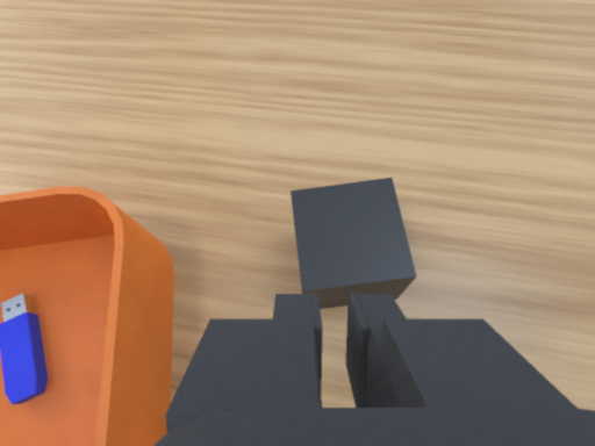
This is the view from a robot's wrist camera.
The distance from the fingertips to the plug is 6.6 in.
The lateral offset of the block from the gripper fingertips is 0.5 in to the right.
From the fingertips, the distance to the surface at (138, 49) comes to 10.6 in.
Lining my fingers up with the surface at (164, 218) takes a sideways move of 3.4 in to the left.
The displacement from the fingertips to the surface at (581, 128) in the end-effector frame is 6.4 in to the right, 2.2 in up and 5.2 in forward.
